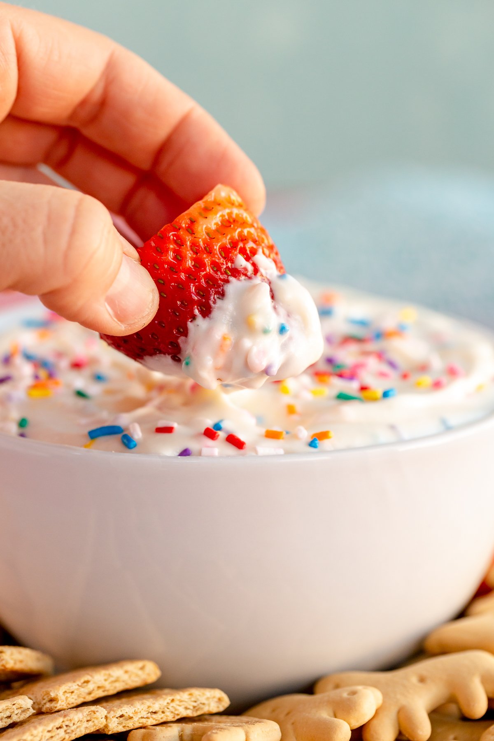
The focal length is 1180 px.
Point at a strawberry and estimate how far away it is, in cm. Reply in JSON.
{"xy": [196, 268], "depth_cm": 22.1}
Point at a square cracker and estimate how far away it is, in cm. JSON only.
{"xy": [160, 706], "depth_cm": 21.0}
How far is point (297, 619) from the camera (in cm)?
22.6
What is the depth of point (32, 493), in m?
0.218
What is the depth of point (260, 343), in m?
0.218
